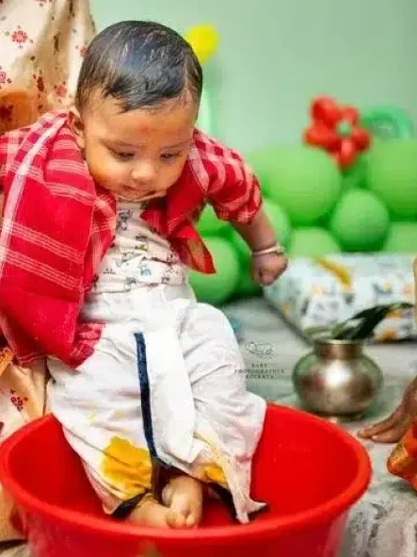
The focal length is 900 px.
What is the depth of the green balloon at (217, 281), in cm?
211.3
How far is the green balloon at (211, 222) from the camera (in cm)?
215.6
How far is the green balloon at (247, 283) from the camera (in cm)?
225.8
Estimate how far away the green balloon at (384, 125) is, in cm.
247.9
